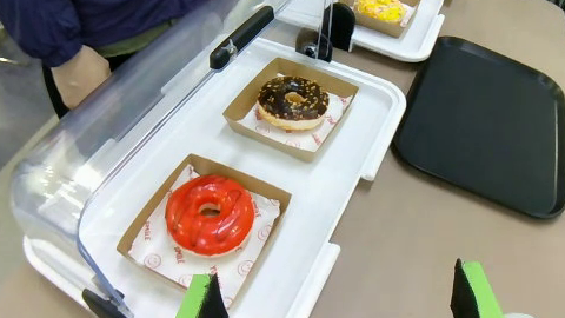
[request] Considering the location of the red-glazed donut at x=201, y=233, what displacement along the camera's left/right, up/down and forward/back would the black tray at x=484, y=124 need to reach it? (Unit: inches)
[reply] left: 14.6 inches, down: 4.7 inches, back: 7.8 inches
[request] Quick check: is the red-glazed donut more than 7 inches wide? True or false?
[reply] false
